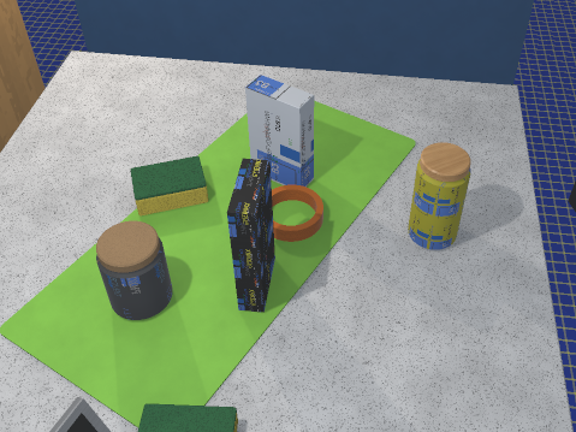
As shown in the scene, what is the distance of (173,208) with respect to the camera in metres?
1.056

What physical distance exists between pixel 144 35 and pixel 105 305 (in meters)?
0.694

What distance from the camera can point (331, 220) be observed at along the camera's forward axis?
103.5 cm

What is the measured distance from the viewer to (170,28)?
4.591 ft

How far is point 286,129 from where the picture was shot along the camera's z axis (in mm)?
999

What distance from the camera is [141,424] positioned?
78.8 centimetres

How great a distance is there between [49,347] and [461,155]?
1.939 ft

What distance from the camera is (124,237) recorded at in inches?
34.22

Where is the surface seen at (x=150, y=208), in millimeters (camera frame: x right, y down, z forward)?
(-206, -12, 1044)

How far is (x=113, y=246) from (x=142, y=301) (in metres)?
0.083

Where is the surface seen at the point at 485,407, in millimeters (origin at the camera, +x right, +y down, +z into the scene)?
(238, 230, 823)

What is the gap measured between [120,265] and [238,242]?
0.146m

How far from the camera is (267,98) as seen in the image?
0.979 metres

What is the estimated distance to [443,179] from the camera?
88.9 cm

